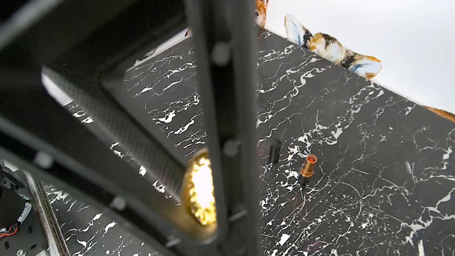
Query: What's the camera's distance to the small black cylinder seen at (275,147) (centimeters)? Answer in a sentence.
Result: The small black cylinder seen at (275,147) has a depth from the camera of 45.1 cm.
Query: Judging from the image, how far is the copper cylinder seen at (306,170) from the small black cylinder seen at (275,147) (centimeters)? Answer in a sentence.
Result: The segment joining the copper cylinder seen at (306,170) and the small black cylinder seen at (275,147) has a length of 8.8 cm.
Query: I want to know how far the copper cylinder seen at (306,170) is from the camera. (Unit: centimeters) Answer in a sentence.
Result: Measured from the camera, the copper cylinder seen at (306,170) is 38.0 cm away.
